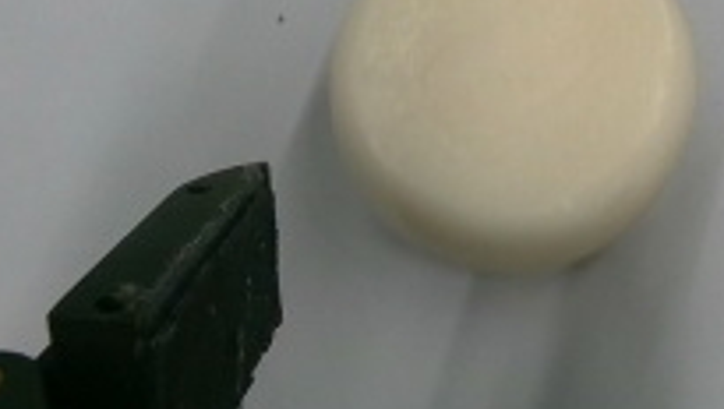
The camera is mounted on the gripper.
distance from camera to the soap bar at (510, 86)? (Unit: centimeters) 12.7
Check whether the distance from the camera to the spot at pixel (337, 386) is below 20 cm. yes
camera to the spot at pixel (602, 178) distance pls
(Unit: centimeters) 12.3
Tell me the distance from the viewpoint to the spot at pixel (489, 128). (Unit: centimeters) 12.6
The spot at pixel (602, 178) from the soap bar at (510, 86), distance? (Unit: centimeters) 2.2
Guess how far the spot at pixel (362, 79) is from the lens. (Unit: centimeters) 13.2
